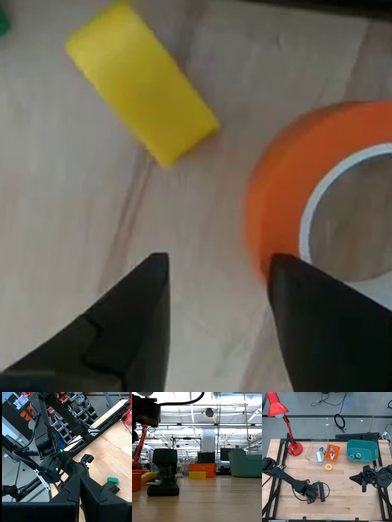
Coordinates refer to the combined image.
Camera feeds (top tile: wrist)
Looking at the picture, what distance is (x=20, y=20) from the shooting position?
12.0 cm

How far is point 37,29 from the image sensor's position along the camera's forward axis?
0.121m

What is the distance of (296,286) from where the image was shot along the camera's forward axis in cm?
9.0

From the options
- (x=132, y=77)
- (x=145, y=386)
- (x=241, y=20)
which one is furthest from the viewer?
(x=241, y=20)

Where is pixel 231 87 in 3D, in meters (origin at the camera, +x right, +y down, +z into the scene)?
(0.009, -0.028, 0.125)

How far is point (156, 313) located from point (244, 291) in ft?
0.194

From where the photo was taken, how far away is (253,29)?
12.3 cm

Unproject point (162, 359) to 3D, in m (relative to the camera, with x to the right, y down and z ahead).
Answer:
(-0.006, 0.030, 0.090)

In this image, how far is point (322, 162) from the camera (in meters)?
0.104

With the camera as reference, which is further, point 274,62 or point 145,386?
point 274,62

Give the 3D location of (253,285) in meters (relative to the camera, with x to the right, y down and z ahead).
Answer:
(0.016, 0.024, 0.134)

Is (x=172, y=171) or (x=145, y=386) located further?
(x=172, y=171)

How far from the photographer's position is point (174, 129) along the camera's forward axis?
0.361ft

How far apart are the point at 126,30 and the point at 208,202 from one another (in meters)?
0.051

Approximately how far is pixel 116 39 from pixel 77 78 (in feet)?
0.092

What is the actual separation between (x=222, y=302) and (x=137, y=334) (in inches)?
2.71

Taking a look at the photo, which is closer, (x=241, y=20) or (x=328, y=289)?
(x=328, y=289)

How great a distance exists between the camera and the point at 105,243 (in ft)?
0.429

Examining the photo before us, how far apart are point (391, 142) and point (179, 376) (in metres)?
0.085

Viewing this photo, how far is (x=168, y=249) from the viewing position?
0.432 feet

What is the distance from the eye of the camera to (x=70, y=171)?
12.7 cm

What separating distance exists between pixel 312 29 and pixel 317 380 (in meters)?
0.085

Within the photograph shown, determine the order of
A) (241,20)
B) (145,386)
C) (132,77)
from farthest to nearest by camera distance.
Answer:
(241,20), (132,77), (145,386)
